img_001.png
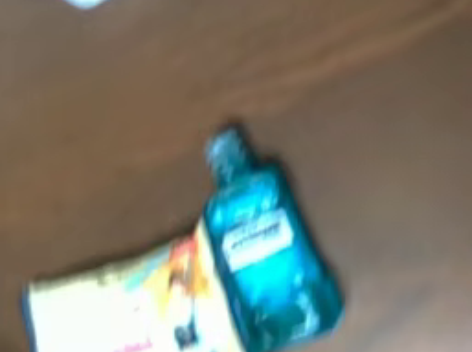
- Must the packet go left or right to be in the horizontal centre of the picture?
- right
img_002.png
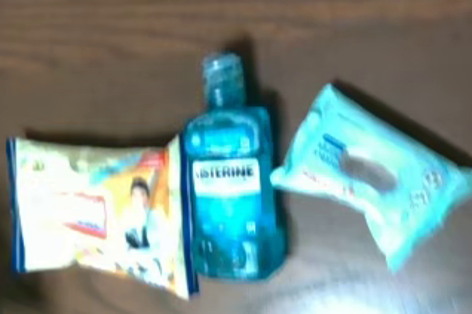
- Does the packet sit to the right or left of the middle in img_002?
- right
